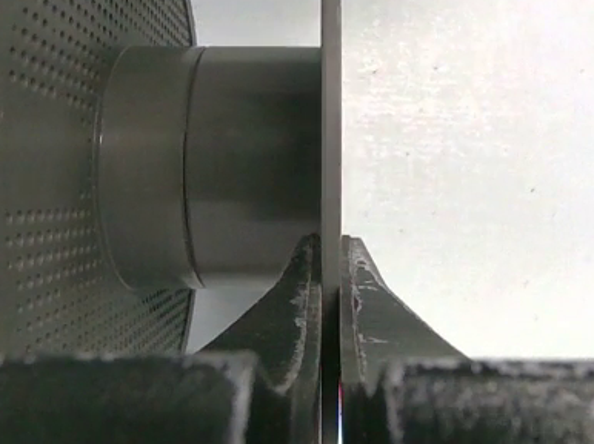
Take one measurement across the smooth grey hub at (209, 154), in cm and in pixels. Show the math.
Physical span ≈ 7.4 cm
Opposite edges: (209, 48), (209, 286)
Apparent span = 286 − 48 = 238 px
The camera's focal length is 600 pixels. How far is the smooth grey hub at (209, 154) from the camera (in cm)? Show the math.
Distance from the camera = focal length × physical span ÷ apparent span = 600 × 7.4 ÷ 238 = 18.7 cm
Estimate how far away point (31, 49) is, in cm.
13.7
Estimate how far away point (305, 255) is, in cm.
12.8
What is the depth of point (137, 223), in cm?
16.9
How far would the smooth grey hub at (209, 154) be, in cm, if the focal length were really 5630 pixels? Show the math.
Distance from the camera = focal length × physical span ÷ apparent span = 5630 × 7.4 ÷ 238 = 175.1 cm
